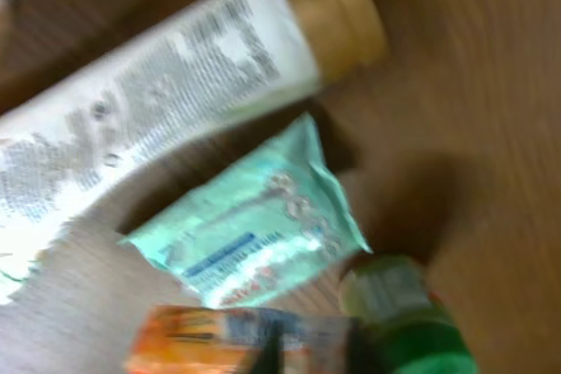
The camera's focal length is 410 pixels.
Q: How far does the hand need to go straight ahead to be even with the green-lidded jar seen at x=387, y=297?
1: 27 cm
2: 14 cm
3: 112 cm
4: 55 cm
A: 2
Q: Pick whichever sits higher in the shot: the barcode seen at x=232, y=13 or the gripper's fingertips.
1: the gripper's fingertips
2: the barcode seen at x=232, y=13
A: 2
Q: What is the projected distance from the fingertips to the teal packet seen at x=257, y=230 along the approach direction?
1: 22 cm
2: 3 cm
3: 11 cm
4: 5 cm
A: 3
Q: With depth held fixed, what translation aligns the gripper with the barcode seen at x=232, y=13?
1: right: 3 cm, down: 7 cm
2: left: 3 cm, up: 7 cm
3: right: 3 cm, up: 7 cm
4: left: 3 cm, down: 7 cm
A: 2
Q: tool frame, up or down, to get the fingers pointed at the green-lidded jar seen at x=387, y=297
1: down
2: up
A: 1
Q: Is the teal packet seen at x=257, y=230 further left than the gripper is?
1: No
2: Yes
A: 2
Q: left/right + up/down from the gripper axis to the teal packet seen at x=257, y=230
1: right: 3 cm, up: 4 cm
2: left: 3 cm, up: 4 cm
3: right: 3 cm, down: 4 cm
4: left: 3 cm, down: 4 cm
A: 4
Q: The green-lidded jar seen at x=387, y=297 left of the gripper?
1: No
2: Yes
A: 1
